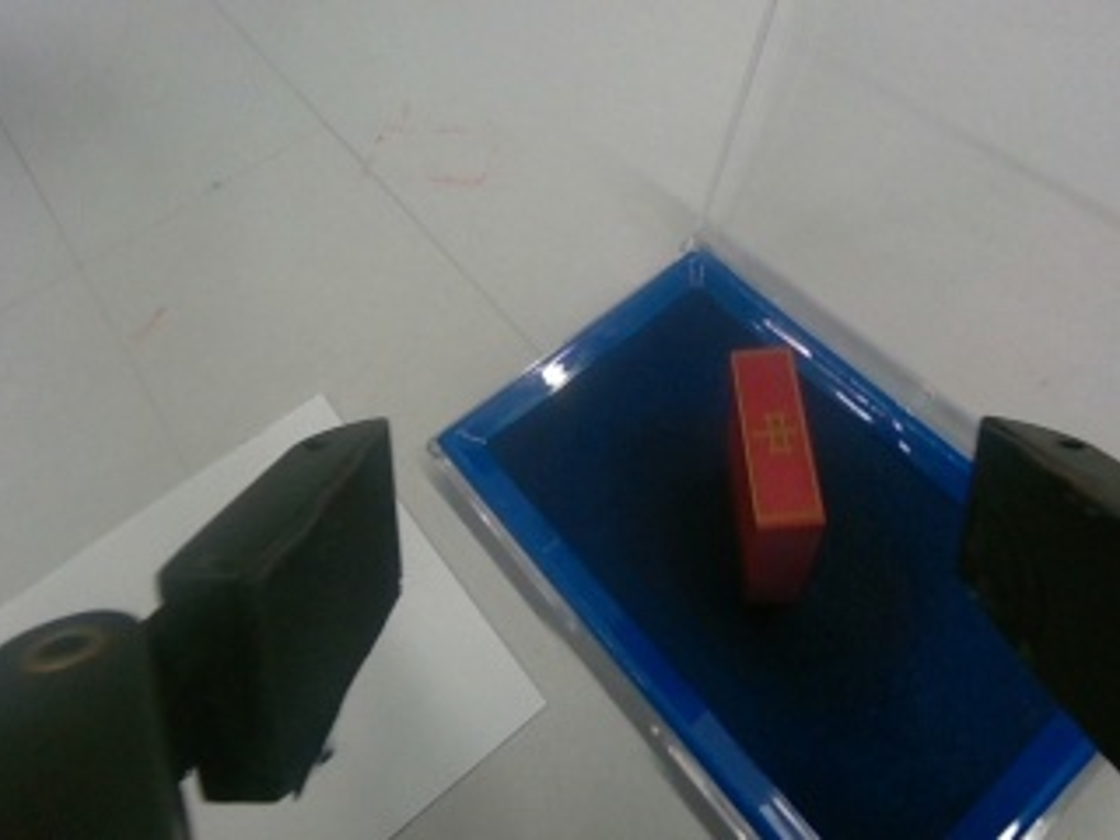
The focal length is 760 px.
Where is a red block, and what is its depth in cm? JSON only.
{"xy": [775, 477], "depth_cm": 11.7}
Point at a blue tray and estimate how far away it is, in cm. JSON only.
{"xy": [852, 705], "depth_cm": 13.9}
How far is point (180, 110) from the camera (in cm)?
27.5
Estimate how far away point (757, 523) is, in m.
0.114
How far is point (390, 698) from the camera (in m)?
0.164
